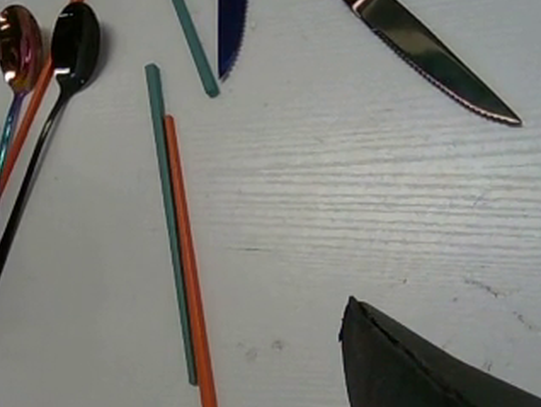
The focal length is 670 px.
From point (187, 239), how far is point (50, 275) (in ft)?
0.311

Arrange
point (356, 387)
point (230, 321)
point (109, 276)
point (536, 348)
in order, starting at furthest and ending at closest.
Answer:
point (109, 276), point (230, 321), point (536, 348), point (356, 387)

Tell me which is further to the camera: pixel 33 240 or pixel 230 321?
pixel 33 240

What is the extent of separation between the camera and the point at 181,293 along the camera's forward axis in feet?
1.181

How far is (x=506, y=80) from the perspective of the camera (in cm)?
33.4

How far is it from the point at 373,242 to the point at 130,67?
184 millimetres

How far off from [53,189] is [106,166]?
0.129 feet

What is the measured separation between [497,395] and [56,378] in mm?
331

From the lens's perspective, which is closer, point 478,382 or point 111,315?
point 478,382

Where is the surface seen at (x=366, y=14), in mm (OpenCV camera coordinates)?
(49, -98, 359)

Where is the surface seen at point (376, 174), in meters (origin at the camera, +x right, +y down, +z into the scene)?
(0.052, -0.014, 0.344)

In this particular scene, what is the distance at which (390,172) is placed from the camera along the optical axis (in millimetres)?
342

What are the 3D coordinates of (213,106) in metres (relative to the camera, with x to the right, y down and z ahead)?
(-0.033, -0.055, 0.381)

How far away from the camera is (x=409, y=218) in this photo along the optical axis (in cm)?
33.4

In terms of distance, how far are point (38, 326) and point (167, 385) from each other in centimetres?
9.4

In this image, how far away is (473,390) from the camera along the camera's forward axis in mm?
96

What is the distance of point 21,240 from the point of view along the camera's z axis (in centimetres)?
40.4

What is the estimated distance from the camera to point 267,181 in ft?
1.185

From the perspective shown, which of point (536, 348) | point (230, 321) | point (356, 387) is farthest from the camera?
point (230, 321)

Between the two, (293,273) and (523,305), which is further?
(293,273)

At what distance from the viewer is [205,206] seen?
369mm

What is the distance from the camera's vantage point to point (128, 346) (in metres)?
0.365

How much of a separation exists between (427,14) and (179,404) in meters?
0.239
